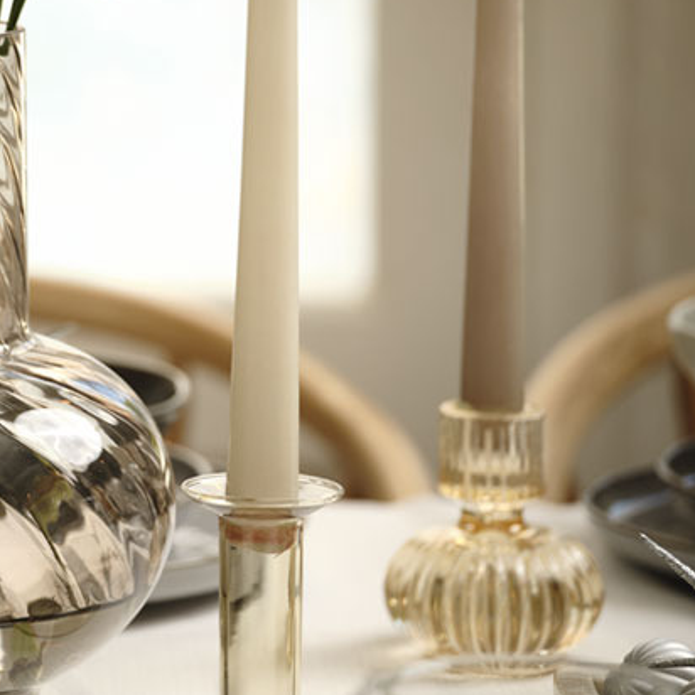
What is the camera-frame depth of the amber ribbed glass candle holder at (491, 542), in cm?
131.8
